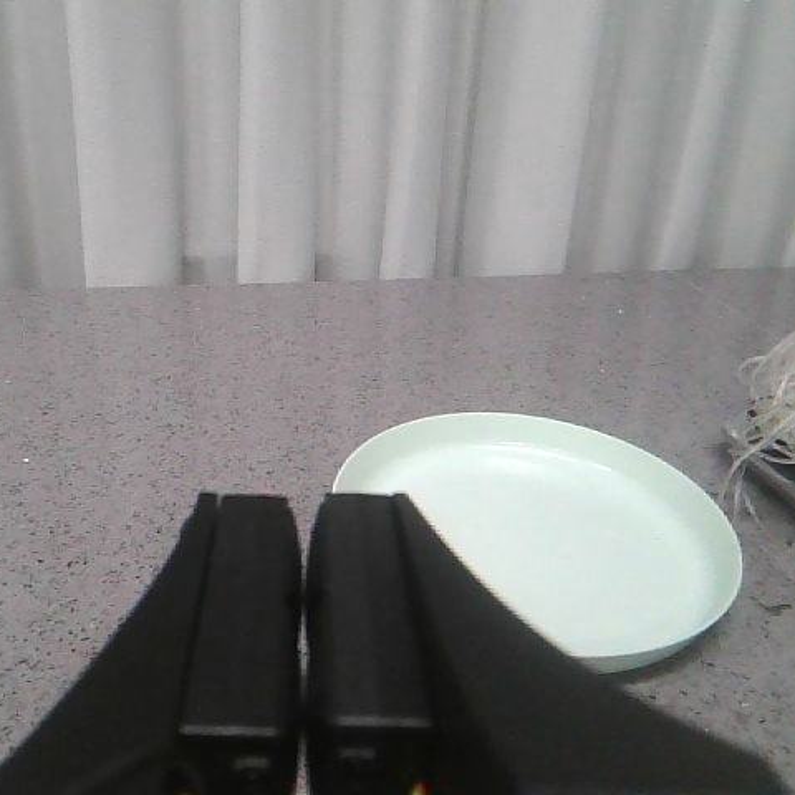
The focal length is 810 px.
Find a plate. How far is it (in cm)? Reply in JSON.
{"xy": [583, 530], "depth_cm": 40.1}
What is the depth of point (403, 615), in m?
0.089
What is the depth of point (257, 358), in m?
0.585
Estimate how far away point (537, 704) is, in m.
0.068
